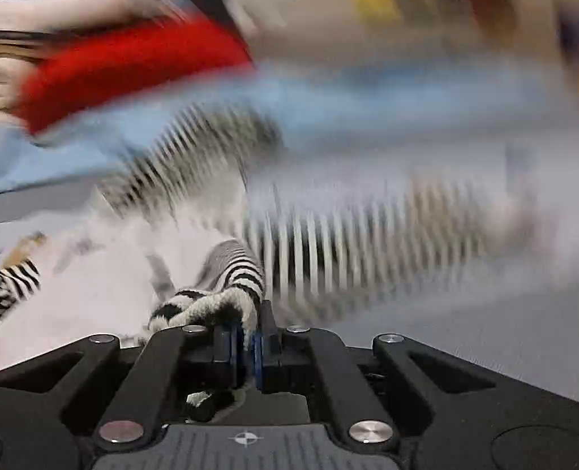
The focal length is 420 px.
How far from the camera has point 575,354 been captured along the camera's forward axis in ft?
1.01

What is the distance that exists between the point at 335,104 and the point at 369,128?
4.05 inches

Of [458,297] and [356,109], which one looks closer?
[458,297]

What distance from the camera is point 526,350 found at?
1.074 ft

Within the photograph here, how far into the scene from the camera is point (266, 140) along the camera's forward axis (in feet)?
2.53

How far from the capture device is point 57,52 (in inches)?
35.63

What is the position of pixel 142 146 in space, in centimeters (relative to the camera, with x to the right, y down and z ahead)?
(-31.1, -18.8, 85.5)

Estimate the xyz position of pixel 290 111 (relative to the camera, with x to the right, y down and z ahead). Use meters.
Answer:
(0.005, -0.255, 0.856)

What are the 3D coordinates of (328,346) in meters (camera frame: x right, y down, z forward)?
(0.009, 0.025, 0.093)

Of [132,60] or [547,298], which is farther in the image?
[132,60]

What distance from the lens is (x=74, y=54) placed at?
2.849 feet

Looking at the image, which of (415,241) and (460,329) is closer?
(460,329)

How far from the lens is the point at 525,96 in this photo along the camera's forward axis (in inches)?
33.44

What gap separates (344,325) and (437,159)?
38.9cm

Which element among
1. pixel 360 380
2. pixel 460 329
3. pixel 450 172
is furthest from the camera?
pixel 450 172

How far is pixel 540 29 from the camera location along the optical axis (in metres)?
1.15

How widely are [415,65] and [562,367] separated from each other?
990 millimetres

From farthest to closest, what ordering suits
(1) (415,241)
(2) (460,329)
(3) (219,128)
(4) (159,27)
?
(4) (159,27), (3) (219,128), (1) (415,241), (2) (460,329)

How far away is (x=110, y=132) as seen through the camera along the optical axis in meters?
0.88

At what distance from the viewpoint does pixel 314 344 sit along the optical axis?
0.09 metres

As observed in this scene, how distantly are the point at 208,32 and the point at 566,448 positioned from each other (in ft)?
3.50

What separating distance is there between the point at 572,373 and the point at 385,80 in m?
0.85

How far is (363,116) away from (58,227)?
2.039 ft
